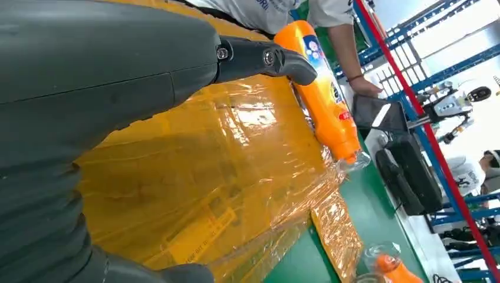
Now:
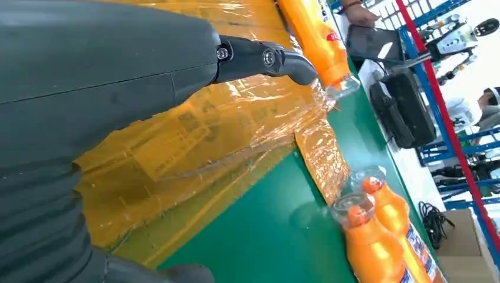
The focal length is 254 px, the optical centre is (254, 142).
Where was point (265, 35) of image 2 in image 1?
[283, 114]
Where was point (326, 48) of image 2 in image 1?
[338, 125]
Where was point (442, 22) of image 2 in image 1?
[437, 87]
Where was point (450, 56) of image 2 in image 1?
[447, 118]
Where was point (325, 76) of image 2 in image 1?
[337, 151]
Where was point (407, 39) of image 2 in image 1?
[406, 103]
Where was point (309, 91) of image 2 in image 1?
[323, 166]
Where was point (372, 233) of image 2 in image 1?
out of view
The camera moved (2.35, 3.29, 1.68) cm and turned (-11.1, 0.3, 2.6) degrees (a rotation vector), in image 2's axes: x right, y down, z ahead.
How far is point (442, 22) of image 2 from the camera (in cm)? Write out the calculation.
Same point in image 1: (437, 87)
Lens distortion: small
With the camera's turn undone = (437, 87) rotated by (11.1, -0.3, -2.6) degrees = (443, 24)
Parallax in y = 24 - 22 = 2 px, too small to triangulate
Depth by eye ≈ 318.4 cm
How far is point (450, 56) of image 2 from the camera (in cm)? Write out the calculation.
Same point in image 1: (447, 118)
Lens distortion: small
With the camera's turn undone = (447, 118) rotated by (11.1, -0.3, -2.6) degrees = (450, 58)
Parallax in y = 58 - 56 = 2 px, too small to triangulate
Depth by eye ≈ 307.5 cm
